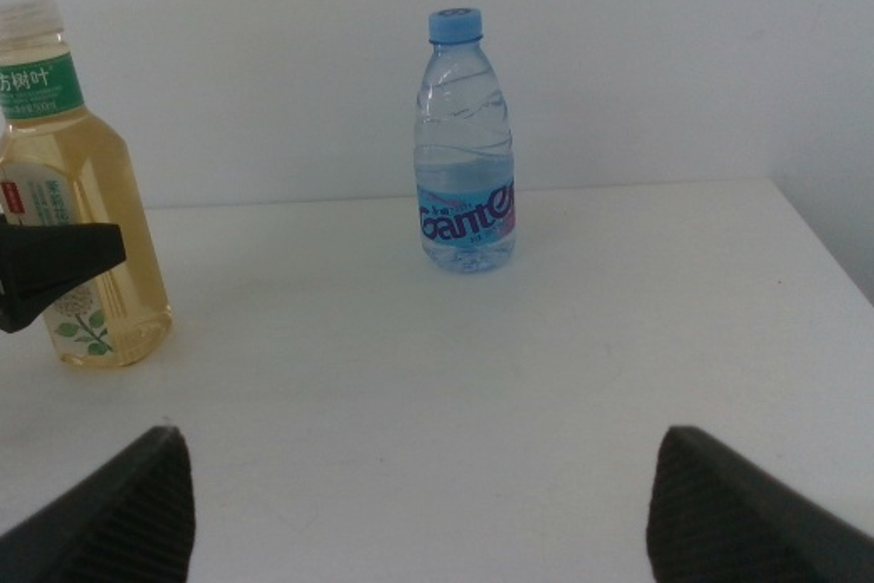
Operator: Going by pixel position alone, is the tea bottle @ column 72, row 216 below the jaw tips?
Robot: no
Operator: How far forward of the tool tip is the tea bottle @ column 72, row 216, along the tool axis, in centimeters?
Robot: roughly 28.5cm
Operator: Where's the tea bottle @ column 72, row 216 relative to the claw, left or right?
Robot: left
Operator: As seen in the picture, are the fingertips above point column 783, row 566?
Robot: yes
